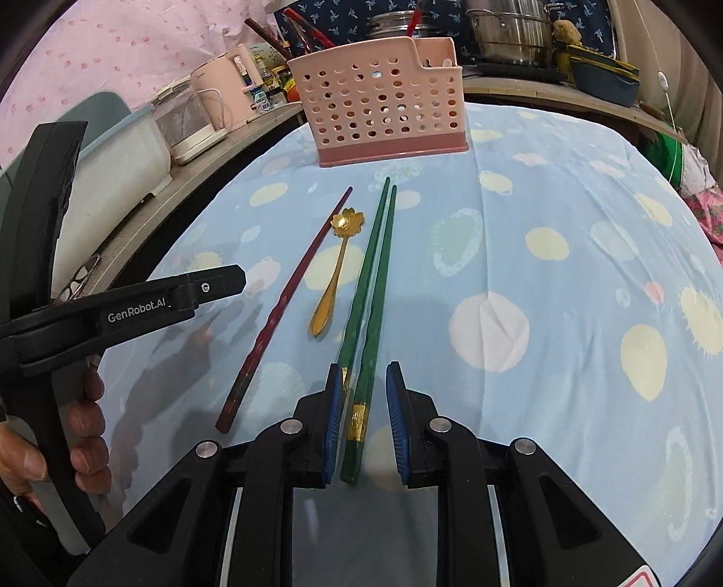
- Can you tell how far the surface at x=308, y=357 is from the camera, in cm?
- 15.8 cm
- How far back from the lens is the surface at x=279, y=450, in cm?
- 6.6 cm
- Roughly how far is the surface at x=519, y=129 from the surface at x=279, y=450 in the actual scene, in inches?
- 17.7 in
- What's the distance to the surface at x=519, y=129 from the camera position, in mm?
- 301 mm
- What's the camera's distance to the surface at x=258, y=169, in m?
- 0.377 m
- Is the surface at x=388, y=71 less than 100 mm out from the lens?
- no
